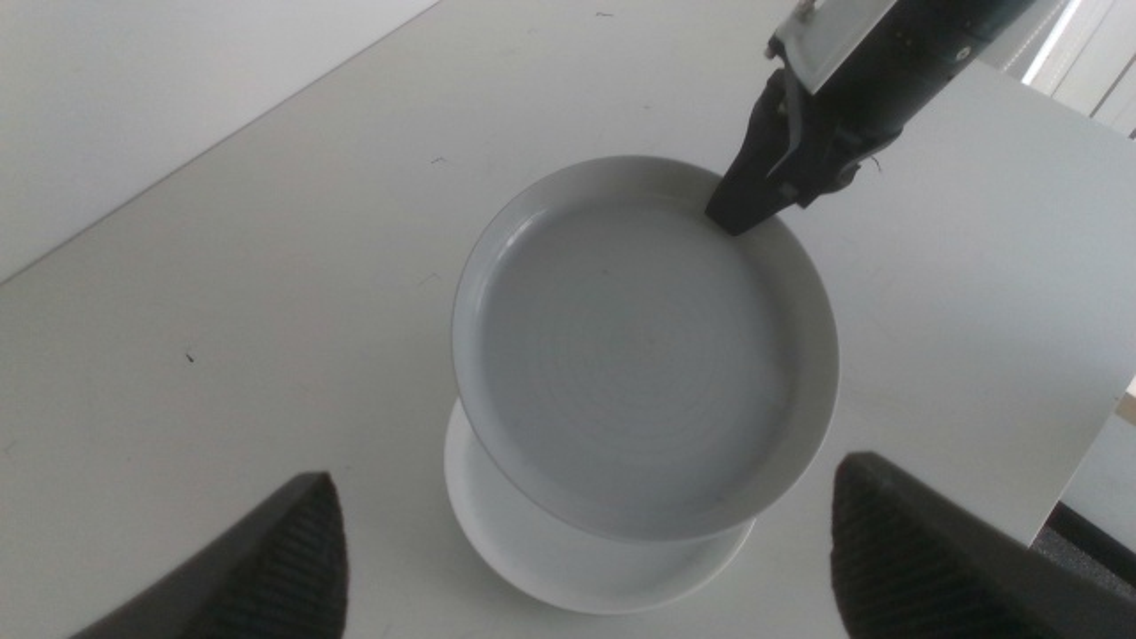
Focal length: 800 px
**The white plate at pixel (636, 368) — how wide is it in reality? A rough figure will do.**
Looks like 18 centimeters.

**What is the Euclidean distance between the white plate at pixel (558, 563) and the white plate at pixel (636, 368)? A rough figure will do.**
approx 14 centimeters

